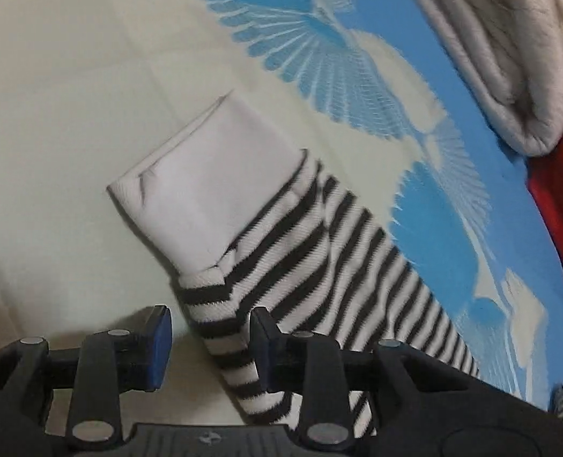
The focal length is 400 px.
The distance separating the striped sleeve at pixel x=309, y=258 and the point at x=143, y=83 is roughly 13.1 centimetres.
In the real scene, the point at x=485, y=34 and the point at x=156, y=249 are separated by 62.9 centimetres, point to point.
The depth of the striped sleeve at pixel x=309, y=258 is 21.4 centimetres.
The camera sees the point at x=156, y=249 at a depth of 17.0 centimetres.
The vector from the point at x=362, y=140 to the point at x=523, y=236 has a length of 37.1 centimetres.
